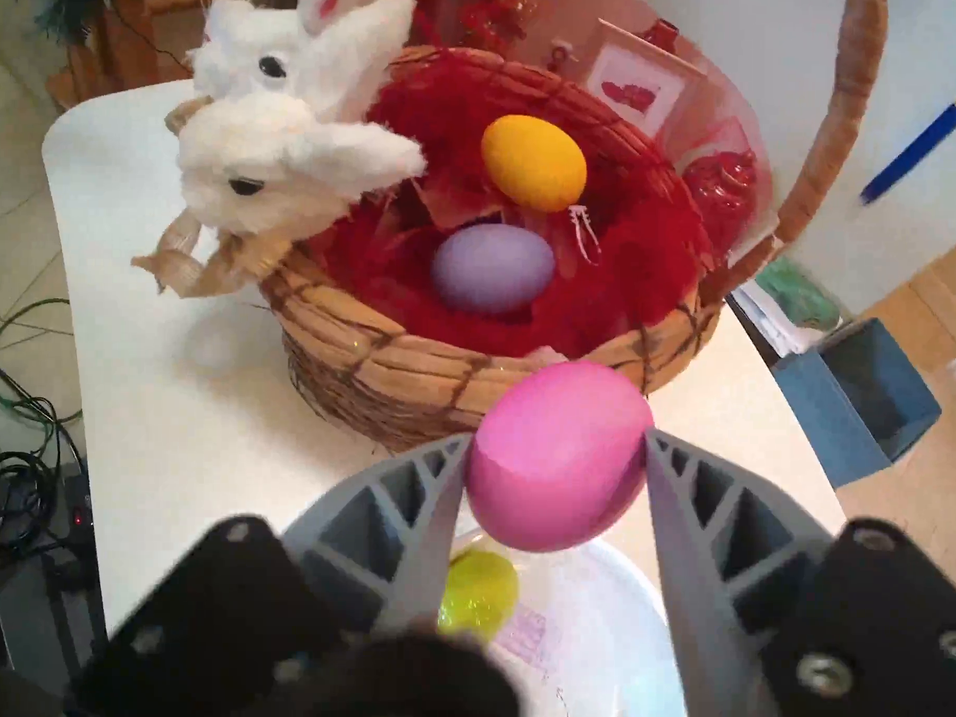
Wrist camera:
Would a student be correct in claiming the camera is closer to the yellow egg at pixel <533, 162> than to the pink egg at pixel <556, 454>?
no
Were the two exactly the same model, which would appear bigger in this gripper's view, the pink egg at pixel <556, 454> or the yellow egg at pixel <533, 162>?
the pink egg
